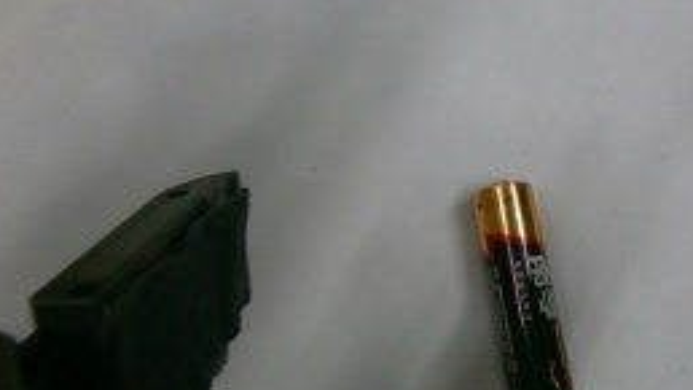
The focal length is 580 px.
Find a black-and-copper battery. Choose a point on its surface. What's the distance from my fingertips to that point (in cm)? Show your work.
Where the fingertips would meet: pixel (488, 219), depth ~ 11.2 cm
Black-and-copper battery: pixel (522, 297), depth ~ 12.2 cm
Ahead = object depth - fingertip depth = 12.2 - 11.2 = 1.0 cm
Right of the fingertips ~ 0.8 cm
Down from the fingertips ~ 1.7 cm
Distance = sqrt(ahead**2 + right**2 + down**2) = sqrt(1.0**2 + 0.8**2 + 1.7**2) = 2.1 cm
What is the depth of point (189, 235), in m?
0.076
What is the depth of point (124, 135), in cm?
13.7
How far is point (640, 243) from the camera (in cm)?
14.2
